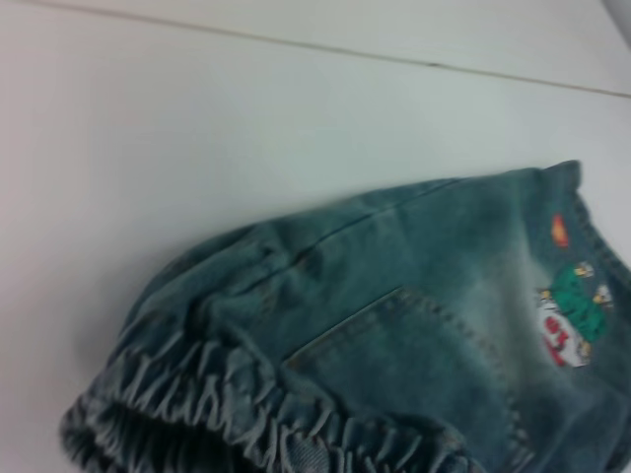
Of the spot at pixel (x=204, y=36) and the spot at pixel (x=40, y=155), the one farther from the camera is the spot at pixel (x=204, y=36).
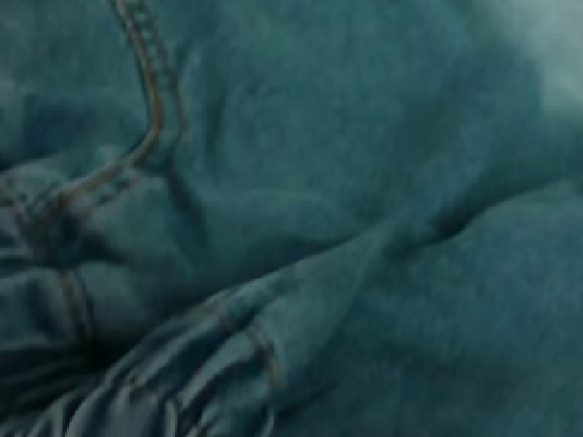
Of the spot at pixel (x=551, y=429) and the spot at pixel (x=487, y=144), the one farther from the camera is the spot at pixel (x=487, y=144).
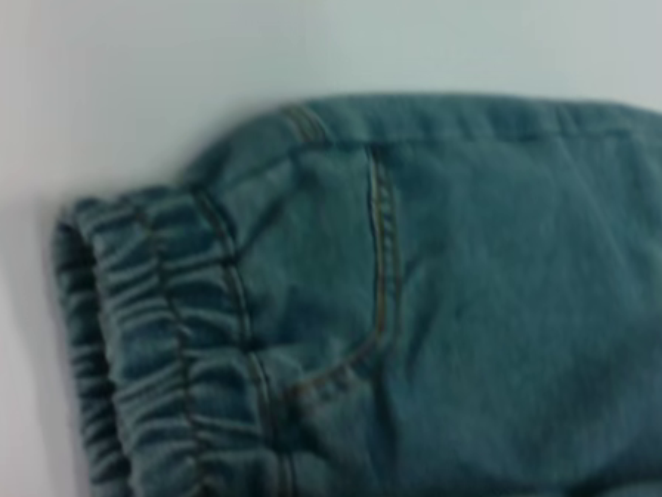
Of the spot at pixel (x=176, y=336) and the spot at pixel (x=500, y=465), the one farther from the camera is the spot at pixel (x=500, y=465).
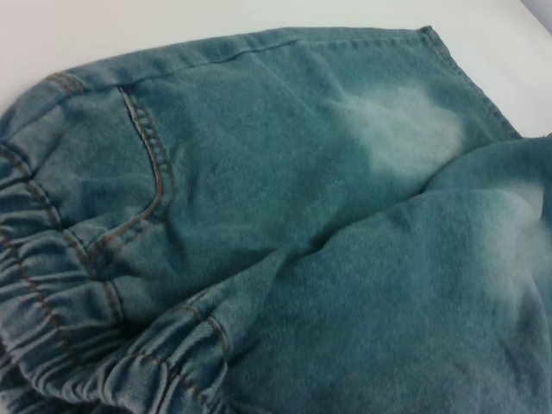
Of the spot at pixel (x=445, y=81) and the waistband located at (x=51, y=285), the one farther from the camera is the spot at pixel (x=445, y=81).
